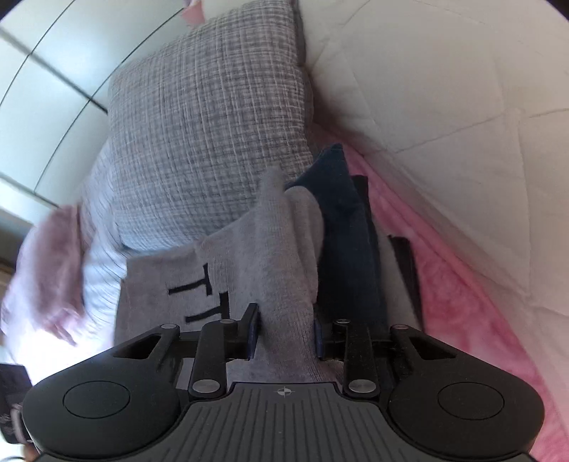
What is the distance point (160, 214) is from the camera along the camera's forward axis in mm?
357

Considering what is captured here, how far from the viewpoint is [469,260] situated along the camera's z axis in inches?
9.30

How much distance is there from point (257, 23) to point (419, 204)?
0.316m

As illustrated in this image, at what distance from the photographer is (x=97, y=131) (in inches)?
52.89

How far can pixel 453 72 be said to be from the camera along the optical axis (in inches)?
6.02

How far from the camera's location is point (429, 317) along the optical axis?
0.851 feet

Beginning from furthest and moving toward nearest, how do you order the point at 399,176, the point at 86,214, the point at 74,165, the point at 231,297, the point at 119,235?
1. the point at 74,165
2. the point at 86,214
3. the point at 119,235
4. the point at 399,176
5. the point at 231,297

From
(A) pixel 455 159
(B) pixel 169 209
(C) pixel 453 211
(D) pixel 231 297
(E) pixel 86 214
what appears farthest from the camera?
(E) pixel 86 214

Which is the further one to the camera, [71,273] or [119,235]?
[71,273]

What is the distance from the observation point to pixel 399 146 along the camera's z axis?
0.258 metres

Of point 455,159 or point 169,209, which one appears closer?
point 455,159

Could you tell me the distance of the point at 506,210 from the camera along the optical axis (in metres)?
0.160

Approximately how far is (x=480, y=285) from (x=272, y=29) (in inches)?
15.88

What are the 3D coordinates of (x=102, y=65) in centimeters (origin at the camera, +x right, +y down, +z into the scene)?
(-109.3, -109.5, 104.9)

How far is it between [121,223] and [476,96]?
52.2 centimetres

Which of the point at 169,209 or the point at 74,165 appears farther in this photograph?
the point at 74,165

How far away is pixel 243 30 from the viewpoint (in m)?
0.265

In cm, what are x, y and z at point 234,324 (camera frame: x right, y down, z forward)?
(-1.8, 3.0, 9.7)

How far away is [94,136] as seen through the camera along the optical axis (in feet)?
4.432

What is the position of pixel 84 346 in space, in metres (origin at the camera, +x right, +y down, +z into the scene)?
(-0.552, 0.281, 0.552)

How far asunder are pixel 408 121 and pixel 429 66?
6.6 cm

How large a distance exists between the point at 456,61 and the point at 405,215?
0.674 feet

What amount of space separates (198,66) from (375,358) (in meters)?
0.375
